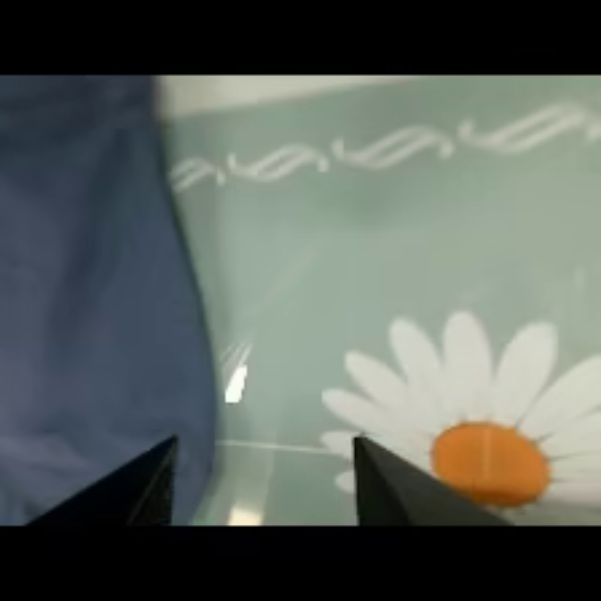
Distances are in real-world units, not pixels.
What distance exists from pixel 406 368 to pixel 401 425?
0.079ft

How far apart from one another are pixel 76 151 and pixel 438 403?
0.152 metres

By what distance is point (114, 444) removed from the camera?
0.302 metres

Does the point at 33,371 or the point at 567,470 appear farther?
the point at 33,371

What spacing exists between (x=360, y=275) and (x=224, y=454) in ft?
0.380

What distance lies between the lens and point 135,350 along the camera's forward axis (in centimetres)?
25.9

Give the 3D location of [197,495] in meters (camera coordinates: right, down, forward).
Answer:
(-0.030, 0.077, 0.294)

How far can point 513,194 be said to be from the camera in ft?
0.541

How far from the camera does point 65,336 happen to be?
0.903 feet

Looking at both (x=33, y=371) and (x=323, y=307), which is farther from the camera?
(x=33, y=371)

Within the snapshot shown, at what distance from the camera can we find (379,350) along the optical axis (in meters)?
0.207

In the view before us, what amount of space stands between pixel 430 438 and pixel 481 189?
0.293 feet

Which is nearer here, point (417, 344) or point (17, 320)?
point (417, 344)

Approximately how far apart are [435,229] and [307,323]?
2.24 inches

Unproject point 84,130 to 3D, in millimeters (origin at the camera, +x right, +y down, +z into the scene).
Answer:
(-60, -70, 210)

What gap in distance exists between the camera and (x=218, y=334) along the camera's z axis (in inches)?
9.33

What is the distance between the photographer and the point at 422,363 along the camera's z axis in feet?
0.663

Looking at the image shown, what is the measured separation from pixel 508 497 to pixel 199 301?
5.09 inches

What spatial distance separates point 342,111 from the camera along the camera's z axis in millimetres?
173

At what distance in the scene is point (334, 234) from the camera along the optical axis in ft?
0.633

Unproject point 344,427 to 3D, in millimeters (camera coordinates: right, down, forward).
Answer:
(32, 35, 232)
